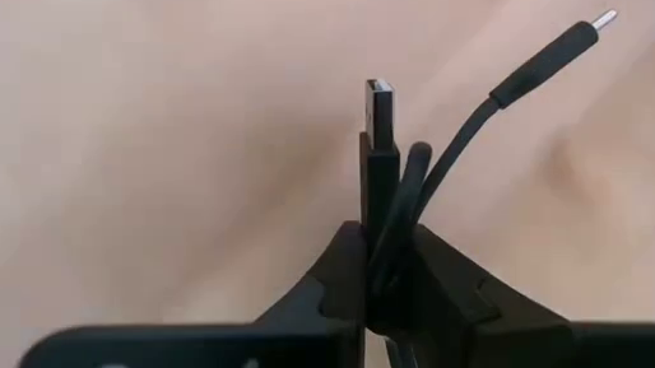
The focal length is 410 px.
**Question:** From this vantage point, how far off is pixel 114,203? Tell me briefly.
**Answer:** That's 11.8 cm.

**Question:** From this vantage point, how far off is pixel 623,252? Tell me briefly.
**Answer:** That's 14.2 cm.

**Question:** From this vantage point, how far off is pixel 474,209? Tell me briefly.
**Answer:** That's 13.3 cm.

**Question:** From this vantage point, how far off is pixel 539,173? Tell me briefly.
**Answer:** That's 13.5 cm.

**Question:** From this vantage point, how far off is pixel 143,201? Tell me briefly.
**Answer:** That's 11.9 cm.

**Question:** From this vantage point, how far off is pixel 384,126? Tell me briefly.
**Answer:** That's 9.2 cm.

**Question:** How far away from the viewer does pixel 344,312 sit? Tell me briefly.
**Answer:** 6.2 cm, roughly.

